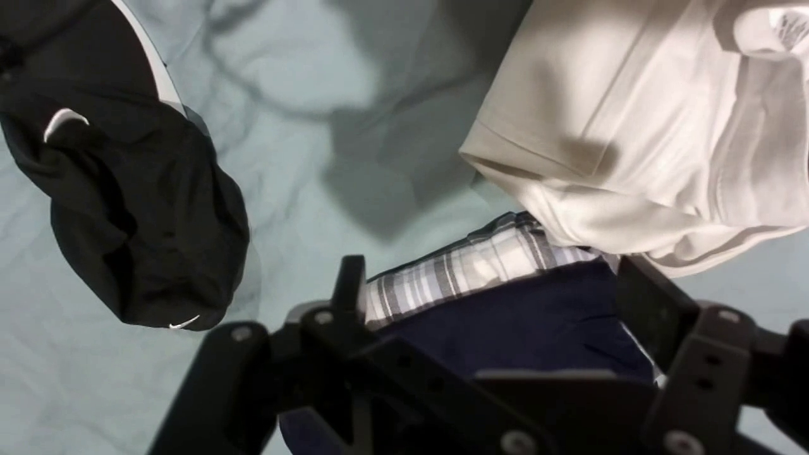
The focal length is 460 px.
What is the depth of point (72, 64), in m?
0.33
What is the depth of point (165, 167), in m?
0.33
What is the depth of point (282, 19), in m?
0.32
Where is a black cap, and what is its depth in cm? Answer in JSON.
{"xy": [145, 215], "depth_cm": 34.0}
